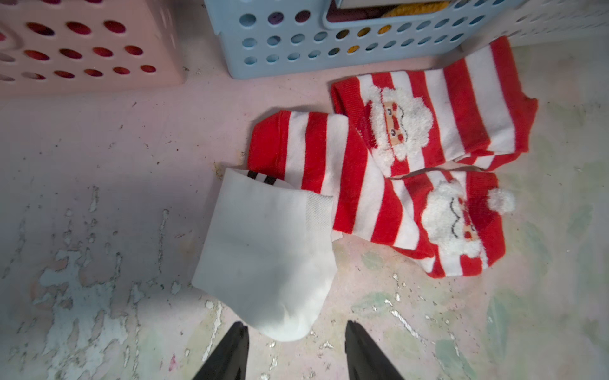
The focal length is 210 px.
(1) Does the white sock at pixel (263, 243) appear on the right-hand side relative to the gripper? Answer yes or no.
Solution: No.
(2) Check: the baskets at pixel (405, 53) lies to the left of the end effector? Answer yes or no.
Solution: No.
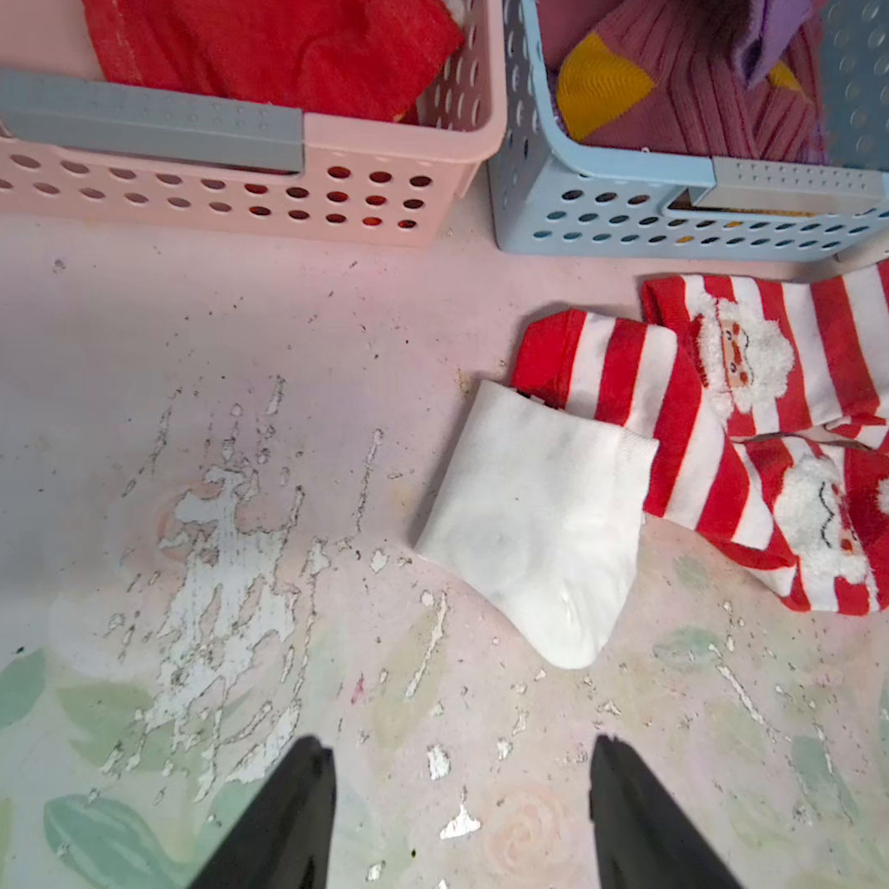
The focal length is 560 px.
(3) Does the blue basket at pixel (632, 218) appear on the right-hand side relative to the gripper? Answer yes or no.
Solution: Yes.
